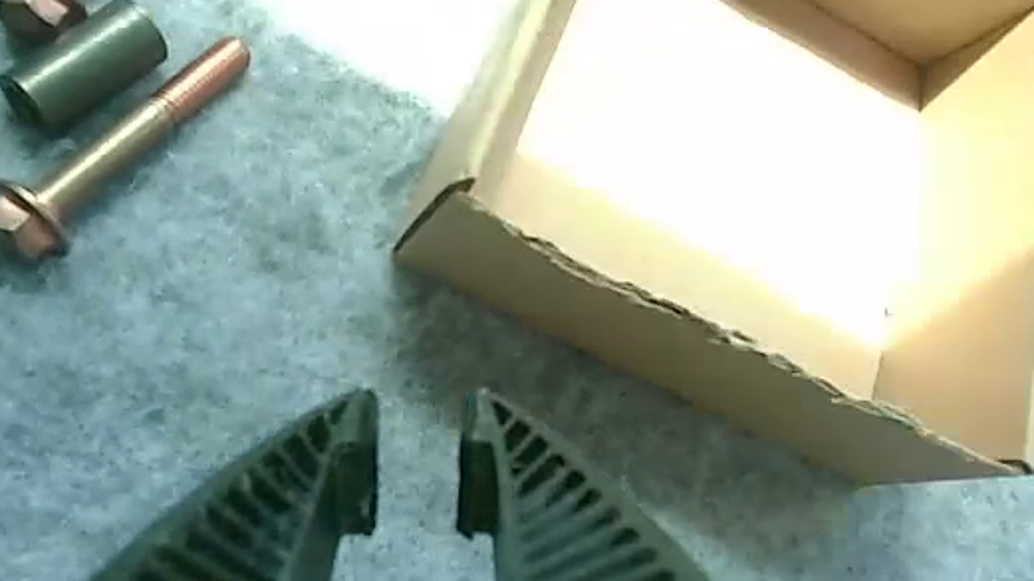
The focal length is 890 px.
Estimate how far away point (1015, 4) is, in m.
0.26
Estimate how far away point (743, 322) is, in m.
0.25
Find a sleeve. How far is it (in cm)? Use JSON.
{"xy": [88, 66], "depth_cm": 19.7}
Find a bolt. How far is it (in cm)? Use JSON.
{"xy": [112, 151], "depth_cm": 19.8}
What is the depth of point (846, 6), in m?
0.29
